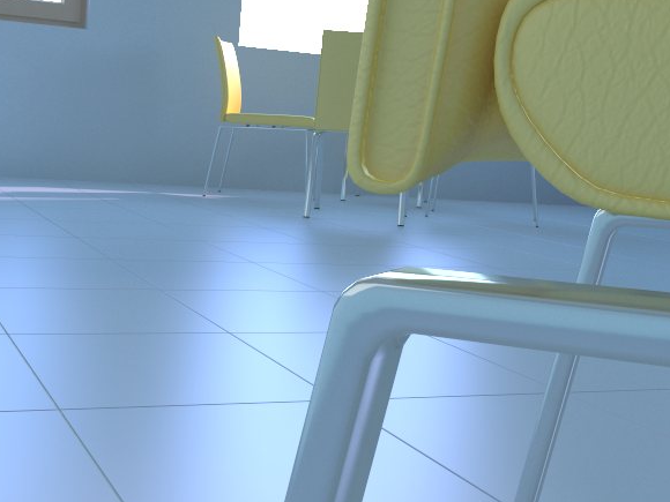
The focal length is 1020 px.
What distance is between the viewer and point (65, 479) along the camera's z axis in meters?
0.93

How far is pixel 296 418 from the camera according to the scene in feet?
3.96

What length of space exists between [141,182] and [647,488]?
4070 millimetres

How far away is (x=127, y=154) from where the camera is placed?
486 centimetres

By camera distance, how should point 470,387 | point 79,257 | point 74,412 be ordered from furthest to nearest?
point 79,257 > point 470,387 > point 74,412

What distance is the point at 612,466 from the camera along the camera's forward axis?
1145mm

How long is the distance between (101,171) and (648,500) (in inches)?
160

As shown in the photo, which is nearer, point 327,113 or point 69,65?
point 327,113

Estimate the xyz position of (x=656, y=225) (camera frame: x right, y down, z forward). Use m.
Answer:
(0.15, -0.01, 0.49)

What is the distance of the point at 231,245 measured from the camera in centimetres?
280

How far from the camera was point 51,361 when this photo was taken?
1.35 m

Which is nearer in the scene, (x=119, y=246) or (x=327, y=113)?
(x=119, y=246)

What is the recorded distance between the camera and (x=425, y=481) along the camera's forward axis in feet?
3.39

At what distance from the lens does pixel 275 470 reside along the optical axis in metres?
1.02

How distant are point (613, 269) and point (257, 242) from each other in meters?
1.03

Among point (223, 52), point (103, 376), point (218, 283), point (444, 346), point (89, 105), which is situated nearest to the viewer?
point (103, 376)

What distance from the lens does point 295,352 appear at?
1.55 meters

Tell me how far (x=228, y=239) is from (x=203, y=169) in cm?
218

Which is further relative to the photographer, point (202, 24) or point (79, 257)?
point (202, 24)

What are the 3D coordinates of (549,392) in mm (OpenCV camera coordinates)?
(105, 70, 519)

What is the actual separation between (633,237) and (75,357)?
322 centimetres

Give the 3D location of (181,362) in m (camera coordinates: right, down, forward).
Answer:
(-0.21, 0.16, 1.42)

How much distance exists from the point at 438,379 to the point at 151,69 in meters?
3.69
